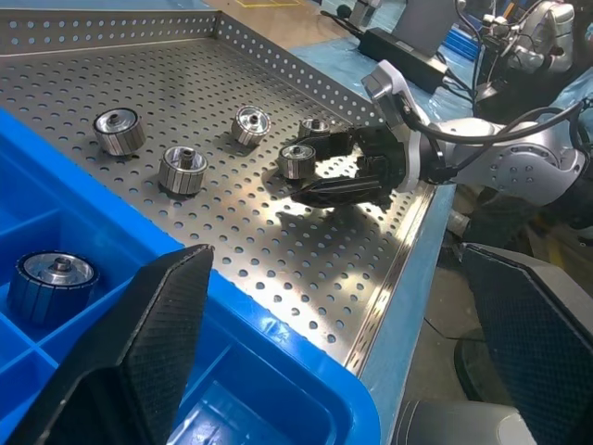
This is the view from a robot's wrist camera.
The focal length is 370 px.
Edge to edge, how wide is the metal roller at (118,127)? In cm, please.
3.4 cm
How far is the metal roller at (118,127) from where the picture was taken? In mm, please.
276 mm
